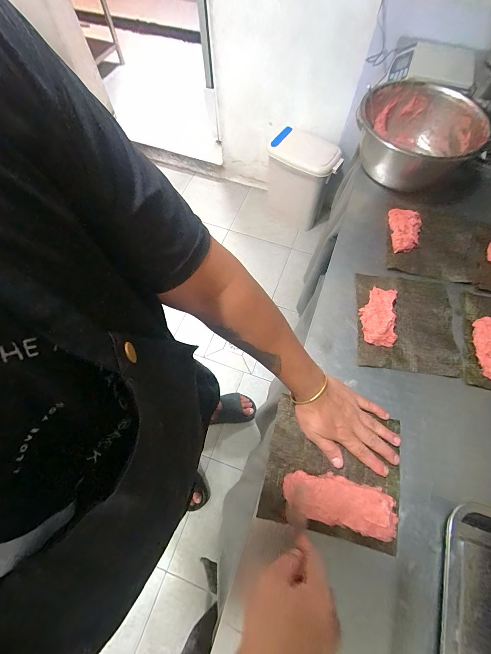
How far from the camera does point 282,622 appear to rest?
247mm

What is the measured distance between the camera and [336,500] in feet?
1.336

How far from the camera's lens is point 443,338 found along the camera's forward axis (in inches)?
20.54

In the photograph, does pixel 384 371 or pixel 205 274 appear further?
pixel 384 371

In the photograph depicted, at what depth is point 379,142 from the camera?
0.598 m

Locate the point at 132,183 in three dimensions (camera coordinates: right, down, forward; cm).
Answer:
(-8.1, -10.5, 20.7)

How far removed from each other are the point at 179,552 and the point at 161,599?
0.138m

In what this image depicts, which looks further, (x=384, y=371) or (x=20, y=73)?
(x=384, y=371)

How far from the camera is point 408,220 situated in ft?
2.007

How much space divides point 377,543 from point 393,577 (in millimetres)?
46

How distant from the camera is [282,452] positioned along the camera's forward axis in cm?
44.1

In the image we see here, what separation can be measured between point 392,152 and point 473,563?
2.422 feet

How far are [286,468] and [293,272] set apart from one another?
1.197m

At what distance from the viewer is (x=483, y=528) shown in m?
0.390

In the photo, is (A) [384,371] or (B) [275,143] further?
(B) [275,143]

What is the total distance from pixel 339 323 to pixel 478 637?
460 mm

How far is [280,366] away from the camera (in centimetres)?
39.5

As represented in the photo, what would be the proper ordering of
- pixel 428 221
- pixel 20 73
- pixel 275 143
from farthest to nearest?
pixel 275 143
pixel 428 221
pixel 20 73

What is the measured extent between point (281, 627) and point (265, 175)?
1825 millimetres

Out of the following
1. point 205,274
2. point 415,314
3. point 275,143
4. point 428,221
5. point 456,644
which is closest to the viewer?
point 205,274

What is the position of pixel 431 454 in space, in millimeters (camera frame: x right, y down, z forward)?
(298, 203, 437)

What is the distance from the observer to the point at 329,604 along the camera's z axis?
270 millimetres

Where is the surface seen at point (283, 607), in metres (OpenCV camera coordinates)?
(0.036, 0.254, 0.255)
